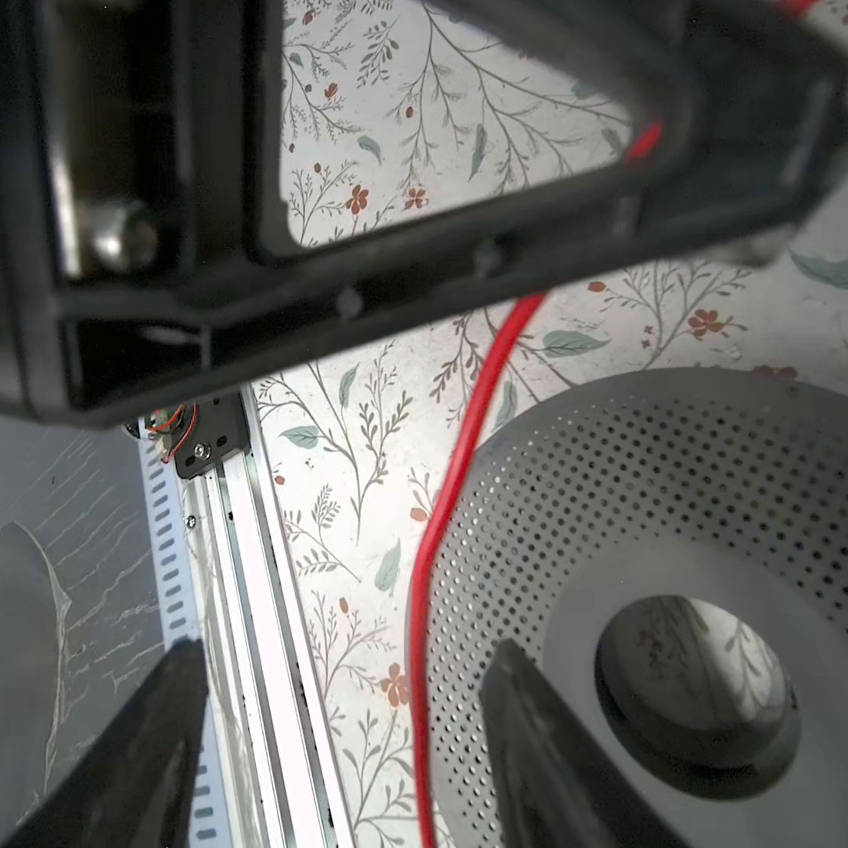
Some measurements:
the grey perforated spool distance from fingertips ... 6.0 inches
